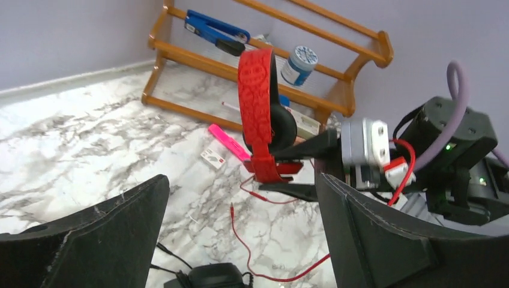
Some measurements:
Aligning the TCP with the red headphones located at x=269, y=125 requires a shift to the right.
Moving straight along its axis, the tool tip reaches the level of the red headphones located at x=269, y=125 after 11.8 centimetres.
